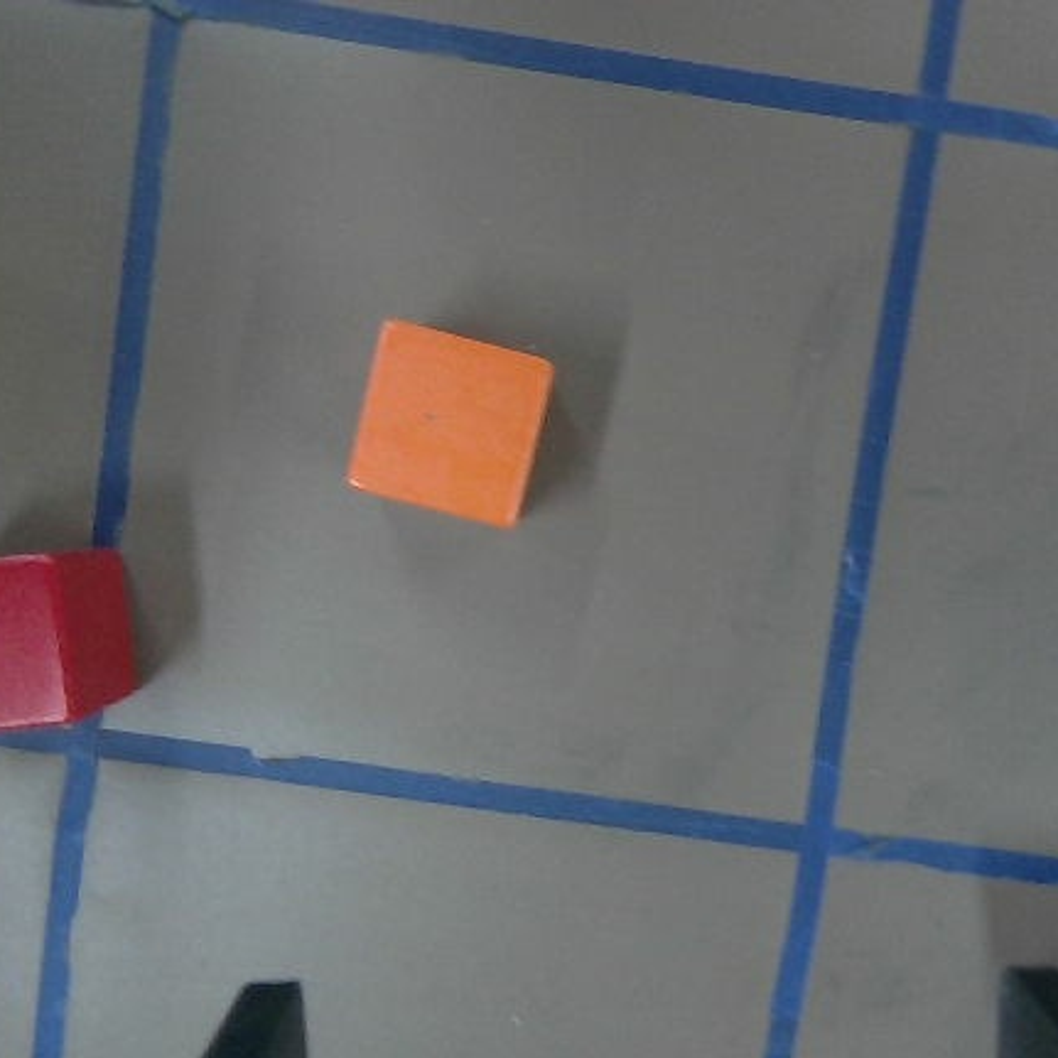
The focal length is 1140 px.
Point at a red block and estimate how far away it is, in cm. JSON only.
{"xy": [11, 639], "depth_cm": 32.5}
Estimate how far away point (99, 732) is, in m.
0.38
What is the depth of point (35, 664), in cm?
32.5
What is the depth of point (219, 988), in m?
0.39
